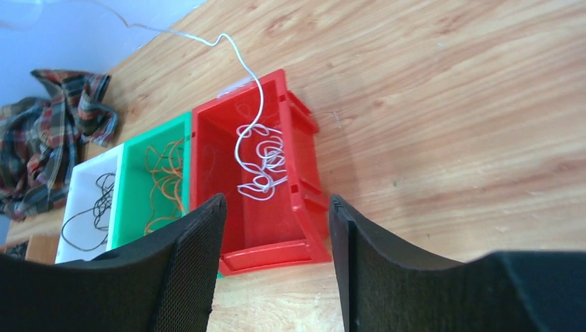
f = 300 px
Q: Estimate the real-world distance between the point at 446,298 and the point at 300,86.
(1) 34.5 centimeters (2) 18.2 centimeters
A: 1
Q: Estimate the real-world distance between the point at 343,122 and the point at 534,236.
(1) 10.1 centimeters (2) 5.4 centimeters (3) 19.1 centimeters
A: 3
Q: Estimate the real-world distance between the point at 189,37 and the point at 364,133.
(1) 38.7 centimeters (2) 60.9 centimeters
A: 1
